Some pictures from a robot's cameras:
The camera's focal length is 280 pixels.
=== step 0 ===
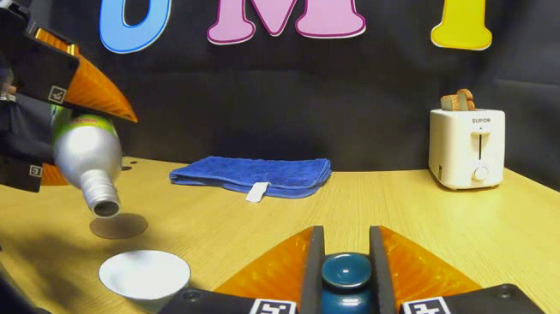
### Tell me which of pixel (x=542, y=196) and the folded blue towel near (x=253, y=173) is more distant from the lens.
The folded blue towel near (x=253, y=173)

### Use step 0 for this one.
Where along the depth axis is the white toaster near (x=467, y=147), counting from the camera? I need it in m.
About 0.419 metres

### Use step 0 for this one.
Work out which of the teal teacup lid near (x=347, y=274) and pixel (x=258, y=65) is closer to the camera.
The teal teacup lid near (x=347, y=274)

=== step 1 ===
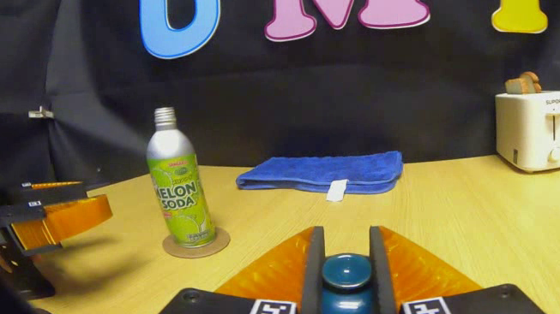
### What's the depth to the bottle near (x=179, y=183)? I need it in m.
About 0.328 metres

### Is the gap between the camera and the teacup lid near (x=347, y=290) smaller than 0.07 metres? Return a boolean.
False

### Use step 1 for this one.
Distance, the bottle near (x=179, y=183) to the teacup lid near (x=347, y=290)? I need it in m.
About 0.272 metres

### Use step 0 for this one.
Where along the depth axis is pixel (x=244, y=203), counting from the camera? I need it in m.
About 0.539 metres

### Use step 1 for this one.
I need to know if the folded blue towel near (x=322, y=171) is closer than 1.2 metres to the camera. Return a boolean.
True

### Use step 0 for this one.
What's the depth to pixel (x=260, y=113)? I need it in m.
About 0.695 metres

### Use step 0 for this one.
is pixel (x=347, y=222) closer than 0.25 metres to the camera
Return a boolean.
False

